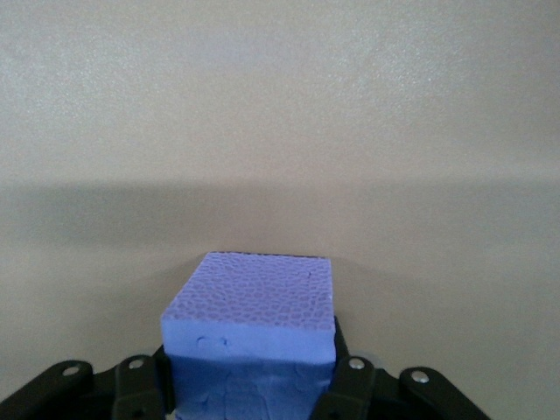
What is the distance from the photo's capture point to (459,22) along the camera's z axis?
13.9 cm

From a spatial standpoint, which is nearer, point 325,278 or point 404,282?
point 325,278

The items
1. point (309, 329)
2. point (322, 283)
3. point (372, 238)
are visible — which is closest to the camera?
point (309, 329)

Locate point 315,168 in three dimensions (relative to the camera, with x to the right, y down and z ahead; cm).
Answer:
(1.5, -2.0, 15.4)

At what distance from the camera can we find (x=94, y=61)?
144 millimetres

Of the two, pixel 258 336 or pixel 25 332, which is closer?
pixel 258 336

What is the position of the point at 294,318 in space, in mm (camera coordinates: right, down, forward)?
(4, 35, 114)

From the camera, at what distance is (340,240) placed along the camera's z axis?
16.1 centimetres

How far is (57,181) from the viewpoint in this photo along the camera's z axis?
6.16 inches

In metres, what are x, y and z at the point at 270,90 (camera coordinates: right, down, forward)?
(-0.005, -0.053, 0.146)

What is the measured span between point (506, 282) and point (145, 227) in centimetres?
17.7

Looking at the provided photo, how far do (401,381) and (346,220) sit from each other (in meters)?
0.072

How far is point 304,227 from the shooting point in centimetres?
16.0

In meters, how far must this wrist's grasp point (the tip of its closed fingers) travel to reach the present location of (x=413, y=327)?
0.077

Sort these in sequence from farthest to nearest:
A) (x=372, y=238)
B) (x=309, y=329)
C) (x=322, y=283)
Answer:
1. (x=372, y=238)
2. (x=322, y=283)
3. (x=309, y=329)

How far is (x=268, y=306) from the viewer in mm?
120

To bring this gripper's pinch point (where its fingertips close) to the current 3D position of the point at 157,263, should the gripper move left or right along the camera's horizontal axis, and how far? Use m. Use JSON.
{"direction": "left", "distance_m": 0.051}

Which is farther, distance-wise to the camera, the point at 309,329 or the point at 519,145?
the point at 519,145

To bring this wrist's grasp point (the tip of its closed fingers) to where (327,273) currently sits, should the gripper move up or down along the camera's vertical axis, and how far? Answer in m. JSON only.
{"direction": "up", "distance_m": 0.036}

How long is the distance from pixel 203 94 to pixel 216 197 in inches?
1.78

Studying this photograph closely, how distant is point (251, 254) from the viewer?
0.162m

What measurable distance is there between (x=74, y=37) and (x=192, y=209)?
0.087 metres

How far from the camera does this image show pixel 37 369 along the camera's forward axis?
180 millimetres

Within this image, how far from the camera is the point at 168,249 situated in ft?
0.536

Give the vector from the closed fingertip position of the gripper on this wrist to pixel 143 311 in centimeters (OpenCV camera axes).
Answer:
(-6.0, -1.3, 0.7)

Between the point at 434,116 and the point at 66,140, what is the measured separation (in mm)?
165

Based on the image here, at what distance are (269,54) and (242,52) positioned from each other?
1.1cm
